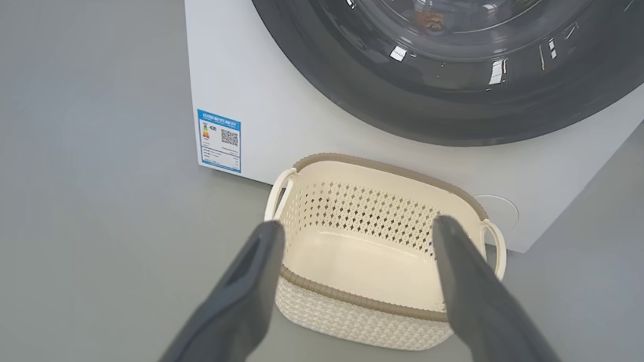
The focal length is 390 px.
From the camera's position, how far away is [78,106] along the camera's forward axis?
70.9 cm

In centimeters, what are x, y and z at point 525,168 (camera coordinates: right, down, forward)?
(28.2, -1.7, 50.4)

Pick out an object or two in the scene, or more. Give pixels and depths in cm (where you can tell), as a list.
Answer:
- clothes [438, 5]
- cream basket [360, 311]: 40.9 cm
- washing machine [219, 60]: 50.0 cm
- blue label sticker [219, 141]: 59.8 cm

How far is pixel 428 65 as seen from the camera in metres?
0.43

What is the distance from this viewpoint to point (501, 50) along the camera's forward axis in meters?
0.41

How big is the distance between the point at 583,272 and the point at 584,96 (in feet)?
1.32

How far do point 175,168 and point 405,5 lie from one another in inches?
17.39

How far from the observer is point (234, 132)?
577 millimetres

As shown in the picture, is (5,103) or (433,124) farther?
(5,103)

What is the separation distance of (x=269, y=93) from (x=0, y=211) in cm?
38.9

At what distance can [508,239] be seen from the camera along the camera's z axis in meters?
0.60

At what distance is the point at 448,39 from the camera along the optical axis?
1.439 feet

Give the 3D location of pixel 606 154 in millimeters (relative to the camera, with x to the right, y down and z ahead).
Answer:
(377, -33, 464)

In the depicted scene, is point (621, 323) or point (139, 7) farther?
point (139, 7)

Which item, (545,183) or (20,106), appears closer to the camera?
(545,183)

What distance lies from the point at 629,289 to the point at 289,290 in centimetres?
60.9

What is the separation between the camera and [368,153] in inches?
21.57

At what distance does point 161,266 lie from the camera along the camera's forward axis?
1.733 ft
